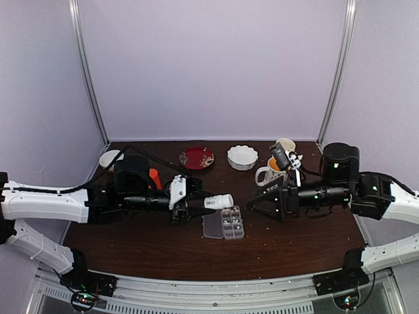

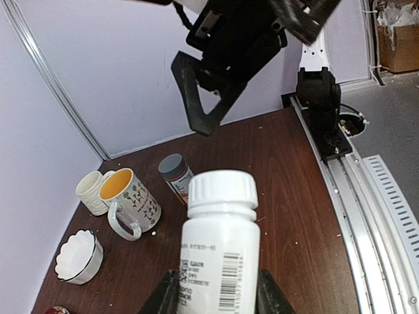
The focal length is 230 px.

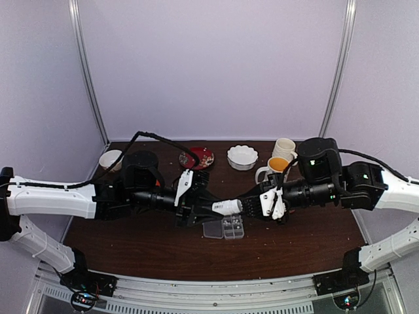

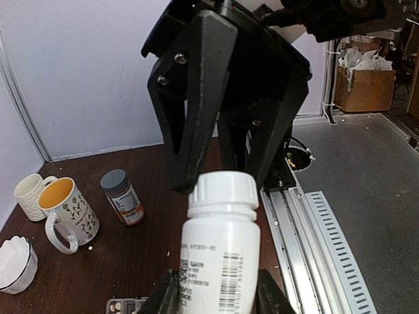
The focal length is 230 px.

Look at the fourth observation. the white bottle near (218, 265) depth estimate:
7.3 centimetres
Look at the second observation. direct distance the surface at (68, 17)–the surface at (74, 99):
30.3 centimetres
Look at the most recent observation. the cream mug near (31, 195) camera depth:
43.3 centimetres
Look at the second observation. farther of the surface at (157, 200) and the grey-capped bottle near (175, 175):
the surface at (157, 200)
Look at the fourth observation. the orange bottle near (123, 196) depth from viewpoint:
39.2 centimetres
